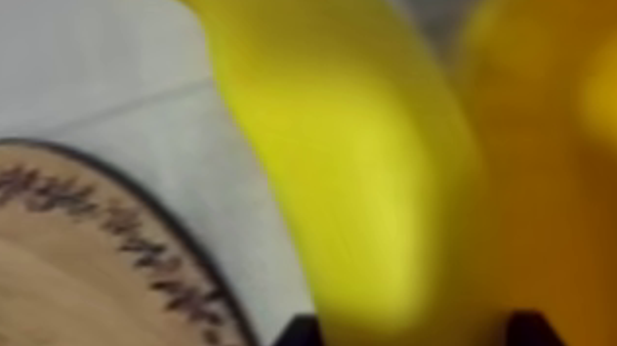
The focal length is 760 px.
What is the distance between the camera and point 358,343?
12.3 cm

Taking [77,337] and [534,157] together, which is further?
[77,337]

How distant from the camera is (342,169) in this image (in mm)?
121

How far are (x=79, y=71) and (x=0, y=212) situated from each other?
83mm

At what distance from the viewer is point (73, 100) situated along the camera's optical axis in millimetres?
363

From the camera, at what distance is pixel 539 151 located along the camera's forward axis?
0.800 ft

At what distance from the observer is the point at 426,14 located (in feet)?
0.988

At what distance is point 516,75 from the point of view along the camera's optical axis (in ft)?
0.743

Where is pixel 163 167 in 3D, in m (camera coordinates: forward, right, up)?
(0.345, -0.067, 0.003)

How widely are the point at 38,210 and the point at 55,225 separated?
1.3 centimetres

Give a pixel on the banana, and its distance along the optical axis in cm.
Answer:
[332,120], 12.1 cm

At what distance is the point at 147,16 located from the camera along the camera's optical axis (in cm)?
34.7

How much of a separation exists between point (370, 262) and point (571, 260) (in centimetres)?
15.3

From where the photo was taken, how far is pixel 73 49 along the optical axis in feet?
1.191

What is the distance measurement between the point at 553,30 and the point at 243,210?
159 millimetres

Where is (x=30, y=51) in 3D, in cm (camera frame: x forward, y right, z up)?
(37.4, -14.6, 6.2)

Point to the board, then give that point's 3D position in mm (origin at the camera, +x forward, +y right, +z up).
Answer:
(61,296), at (364, -125, -60)

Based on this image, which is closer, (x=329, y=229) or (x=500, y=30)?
(x=329, y=229)
